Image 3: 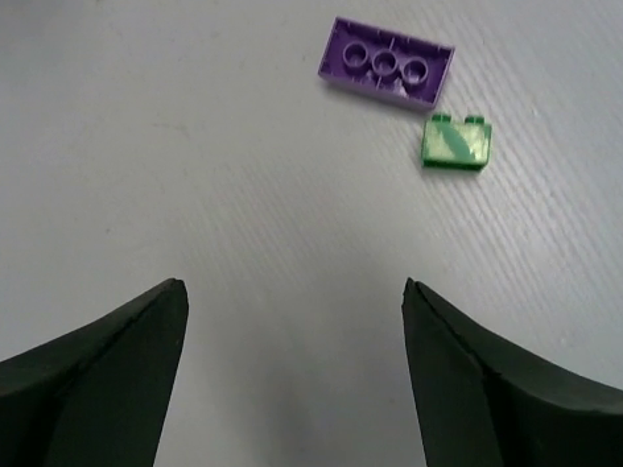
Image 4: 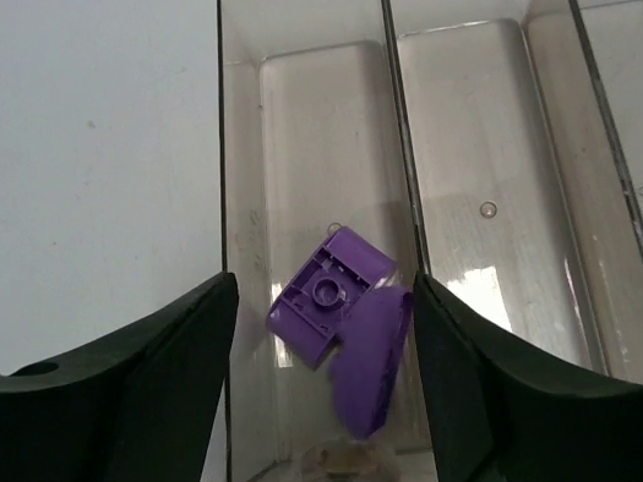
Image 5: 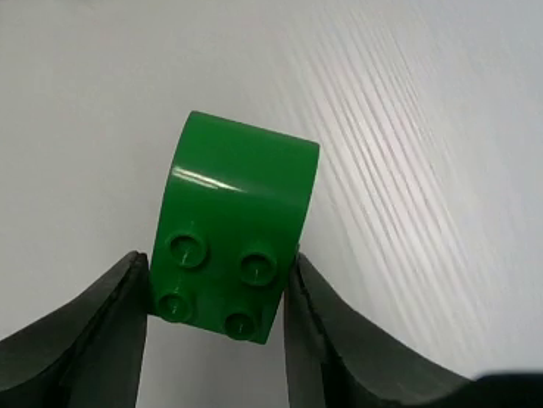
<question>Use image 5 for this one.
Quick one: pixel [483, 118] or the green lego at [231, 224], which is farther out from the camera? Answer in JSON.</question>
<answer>{"answer": "pixel [483, 118]"}</answer>
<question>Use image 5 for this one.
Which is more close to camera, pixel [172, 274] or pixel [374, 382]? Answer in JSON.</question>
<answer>{"answer": "pixel [374, 382]"}</answer>
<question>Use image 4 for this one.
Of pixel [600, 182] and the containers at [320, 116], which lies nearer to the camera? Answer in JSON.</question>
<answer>{"answer": "pixel [600, 182]"}</answer>
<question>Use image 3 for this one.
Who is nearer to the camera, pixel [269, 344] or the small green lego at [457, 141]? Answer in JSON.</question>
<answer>{"answer": "small green lego at [457, 141]"}</answer>
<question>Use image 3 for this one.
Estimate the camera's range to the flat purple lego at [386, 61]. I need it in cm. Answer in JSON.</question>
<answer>{"answer_cm": 27.5}</answer>
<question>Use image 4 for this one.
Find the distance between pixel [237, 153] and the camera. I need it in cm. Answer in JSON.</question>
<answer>{"answer_cm": 25.5}</answer>
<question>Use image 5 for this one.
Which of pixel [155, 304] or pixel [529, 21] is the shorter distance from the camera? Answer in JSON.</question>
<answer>{"answer": "pixel [155, 304]"}</answer>
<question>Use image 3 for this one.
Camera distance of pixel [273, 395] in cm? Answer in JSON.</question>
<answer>{"answer_cm": 29.9}</answer>
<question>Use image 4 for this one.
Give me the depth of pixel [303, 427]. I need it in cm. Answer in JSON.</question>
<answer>{"answer_cm": 22.7}</answer>
